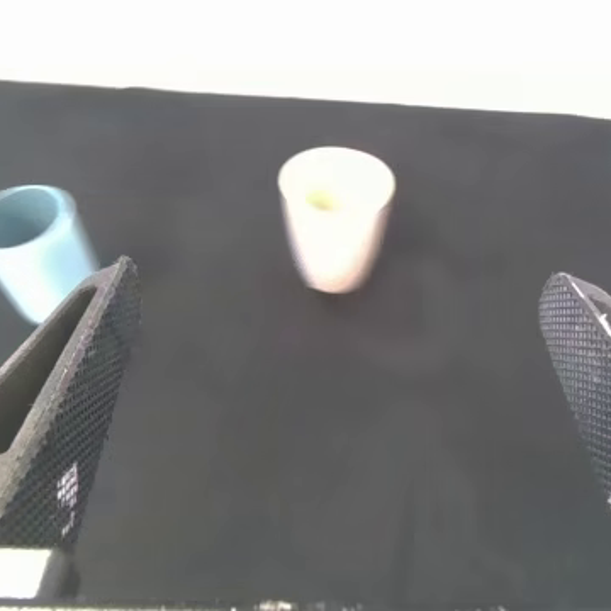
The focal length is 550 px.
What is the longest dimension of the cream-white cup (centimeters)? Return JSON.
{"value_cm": 12}
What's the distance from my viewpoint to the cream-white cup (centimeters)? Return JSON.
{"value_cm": 39}
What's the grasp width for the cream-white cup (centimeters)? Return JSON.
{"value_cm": 8}
